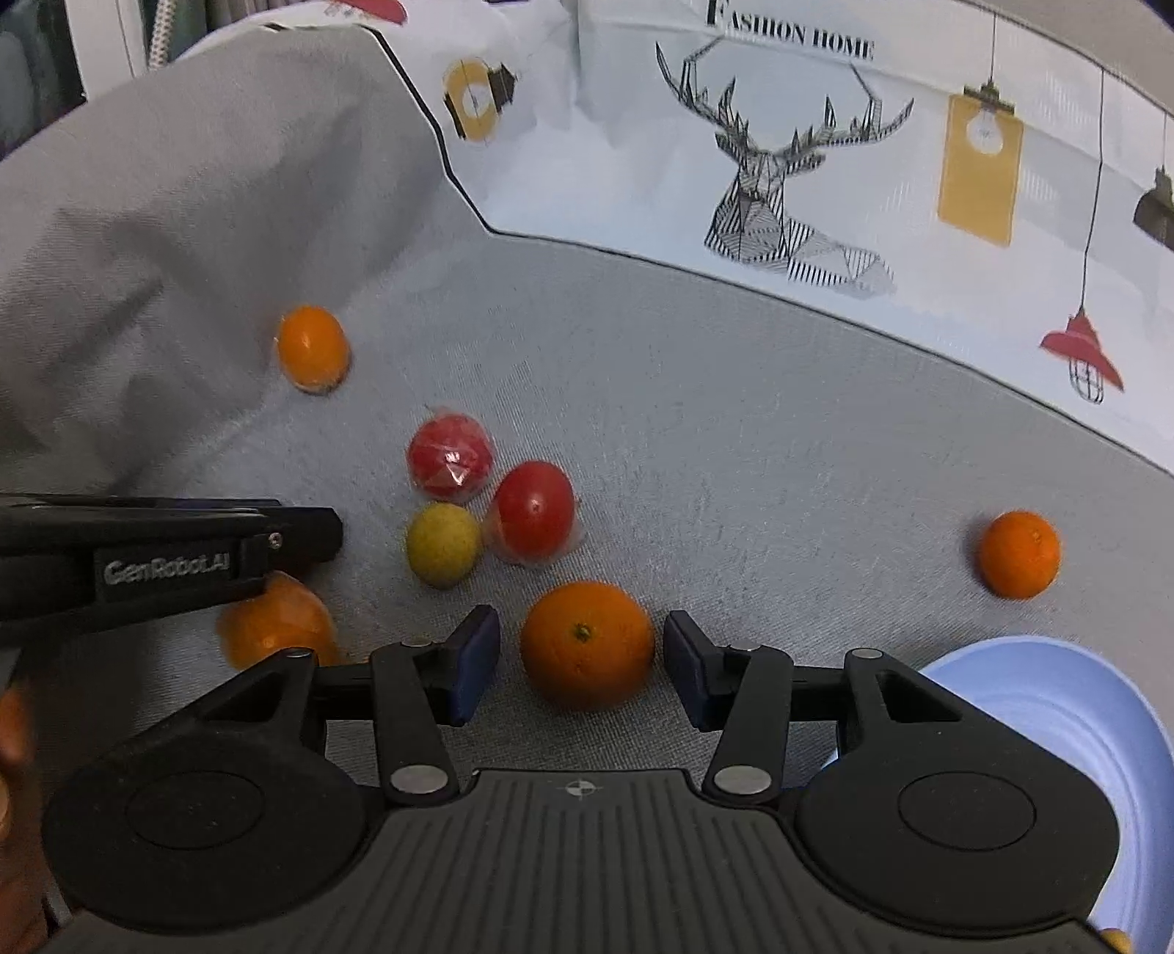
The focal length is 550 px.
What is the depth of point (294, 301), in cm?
24.0
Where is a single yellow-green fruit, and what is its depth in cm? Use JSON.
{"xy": [443, 543], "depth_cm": 16.9}
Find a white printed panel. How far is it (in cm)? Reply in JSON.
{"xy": [770, 148], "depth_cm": 31.5}
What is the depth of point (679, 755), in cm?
14.7
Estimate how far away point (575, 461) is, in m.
0.21
